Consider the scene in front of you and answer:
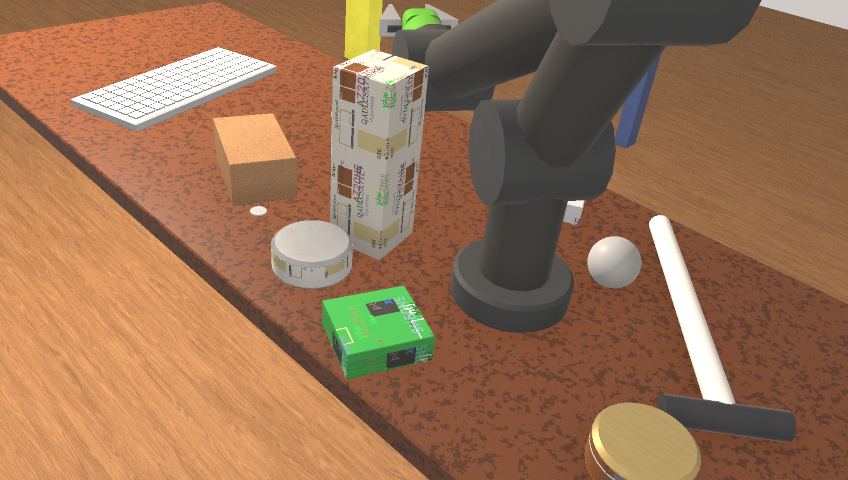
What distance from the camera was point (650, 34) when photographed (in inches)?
17.50

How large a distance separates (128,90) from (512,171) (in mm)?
701

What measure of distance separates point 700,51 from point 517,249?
11.263ft

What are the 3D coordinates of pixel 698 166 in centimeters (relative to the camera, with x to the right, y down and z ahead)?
(99.2, -26.6, 252.4)

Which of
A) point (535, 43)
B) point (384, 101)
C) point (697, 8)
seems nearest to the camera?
point (697, 8)

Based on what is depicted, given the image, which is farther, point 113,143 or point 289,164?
point 113,143

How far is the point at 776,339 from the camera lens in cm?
72.4

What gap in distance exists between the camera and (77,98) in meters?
1.01

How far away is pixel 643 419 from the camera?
0.57 metres

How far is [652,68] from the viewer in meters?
2.43

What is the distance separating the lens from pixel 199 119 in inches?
40.20

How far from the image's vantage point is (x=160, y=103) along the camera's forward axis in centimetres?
101.8

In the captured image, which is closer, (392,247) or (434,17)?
(392,247)

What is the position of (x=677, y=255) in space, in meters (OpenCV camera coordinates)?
(0.287, 0.018, 0.792)

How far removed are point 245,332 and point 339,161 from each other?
3.152 ft

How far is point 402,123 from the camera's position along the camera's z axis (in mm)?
705

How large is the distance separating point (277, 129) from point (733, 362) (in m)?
0.59
